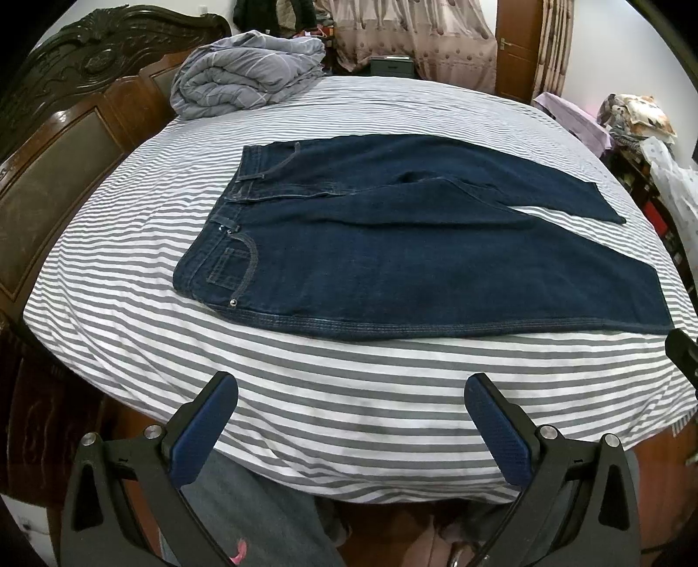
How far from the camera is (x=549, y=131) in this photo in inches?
29.14

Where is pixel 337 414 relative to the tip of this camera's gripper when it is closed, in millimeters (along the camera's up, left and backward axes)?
(-73, 11, -93)

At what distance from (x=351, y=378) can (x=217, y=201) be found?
14.24 inches

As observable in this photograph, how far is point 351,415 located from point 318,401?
33 mm

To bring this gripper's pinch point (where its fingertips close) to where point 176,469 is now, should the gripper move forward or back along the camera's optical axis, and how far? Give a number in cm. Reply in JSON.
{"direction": "back", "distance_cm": 7.6}

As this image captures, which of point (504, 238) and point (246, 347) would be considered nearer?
point (246, 347)

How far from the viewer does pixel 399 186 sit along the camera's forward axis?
34.7 cm

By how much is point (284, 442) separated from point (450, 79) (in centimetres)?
375.6

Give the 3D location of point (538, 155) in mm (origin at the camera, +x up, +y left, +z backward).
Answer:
(390, -536, -544)

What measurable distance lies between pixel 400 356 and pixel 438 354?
3.8 cm

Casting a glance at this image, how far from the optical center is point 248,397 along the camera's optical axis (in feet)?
0.767

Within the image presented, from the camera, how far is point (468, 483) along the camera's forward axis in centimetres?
18.2

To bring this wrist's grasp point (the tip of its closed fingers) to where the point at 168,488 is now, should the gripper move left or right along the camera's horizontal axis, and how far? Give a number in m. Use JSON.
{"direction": "left", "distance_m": 0.045}

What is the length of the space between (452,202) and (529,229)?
0.136 meters

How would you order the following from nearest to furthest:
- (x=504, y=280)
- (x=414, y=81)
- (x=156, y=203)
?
(x=504, y=280) < (x=156, y=203) < (x=414, y=81)

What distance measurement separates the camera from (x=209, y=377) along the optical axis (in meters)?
0.243

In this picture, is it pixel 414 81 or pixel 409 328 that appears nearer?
pixel 409 328

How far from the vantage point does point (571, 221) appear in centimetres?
37.1

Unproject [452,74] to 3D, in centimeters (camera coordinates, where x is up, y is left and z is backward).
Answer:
(270.6, -126.6, -229.2)

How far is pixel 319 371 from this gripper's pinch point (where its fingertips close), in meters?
0.125

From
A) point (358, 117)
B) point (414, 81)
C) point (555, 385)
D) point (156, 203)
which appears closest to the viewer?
point (555, 385)

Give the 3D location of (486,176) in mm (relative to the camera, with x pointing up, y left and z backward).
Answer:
(217, -254, -417)

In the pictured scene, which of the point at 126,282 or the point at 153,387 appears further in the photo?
the point at 126,282

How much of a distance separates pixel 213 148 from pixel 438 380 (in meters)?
0.722

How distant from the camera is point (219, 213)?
36.3cm

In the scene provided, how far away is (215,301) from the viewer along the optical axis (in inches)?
11.03

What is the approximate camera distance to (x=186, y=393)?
23.4cm
